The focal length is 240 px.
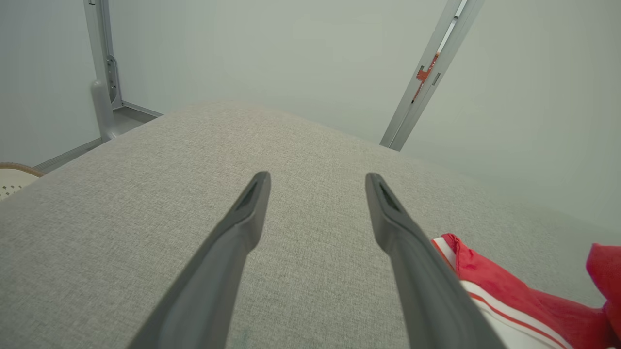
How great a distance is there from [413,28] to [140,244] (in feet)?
2.37

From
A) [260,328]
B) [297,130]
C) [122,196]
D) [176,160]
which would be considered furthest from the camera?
[297,130]

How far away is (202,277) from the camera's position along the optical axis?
0.201ft

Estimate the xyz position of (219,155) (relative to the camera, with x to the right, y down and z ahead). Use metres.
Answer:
(-0.114, -0.014, 0.298)

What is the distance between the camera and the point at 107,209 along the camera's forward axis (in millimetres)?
201

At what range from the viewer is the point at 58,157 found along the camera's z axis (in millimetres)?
581

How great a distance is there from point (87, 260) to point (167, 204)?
7.0cm

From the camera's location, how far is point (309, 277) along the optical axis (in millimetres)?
196

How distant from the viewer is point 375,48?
0.65m

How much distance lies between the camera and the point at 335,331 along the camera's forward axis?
0.17 metres

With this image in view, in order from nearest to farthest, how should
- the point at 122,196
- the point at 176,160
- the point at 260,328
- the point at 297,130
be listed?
1. the point at 260,328
2. the point at 122,196
3. the point at 176,160
4. the point at 297,130

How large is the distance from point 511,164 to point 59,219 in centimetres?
98.9

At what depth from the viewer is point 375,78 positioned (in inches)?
26.97

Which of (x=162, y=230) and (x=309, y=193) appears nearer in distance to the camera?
(x=162, y=230)

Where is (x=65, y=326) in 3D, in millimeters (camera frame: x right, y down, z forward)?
(-150, 99, 133)

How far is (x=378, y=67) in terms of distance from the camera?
67.0 centimetres

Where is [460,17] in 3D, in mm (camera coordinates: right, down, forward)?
(377, -373, 572)

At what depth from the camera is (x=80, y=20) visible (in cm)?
51.4

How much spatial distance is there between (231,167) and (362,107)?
1.815 ft

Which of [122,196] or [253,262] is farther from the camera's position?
[122,196]

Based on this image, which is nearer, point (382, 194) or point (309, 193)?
point (382, 194)

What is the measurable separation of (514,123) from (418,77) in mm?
306

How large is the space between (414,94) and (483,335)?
73.2cm
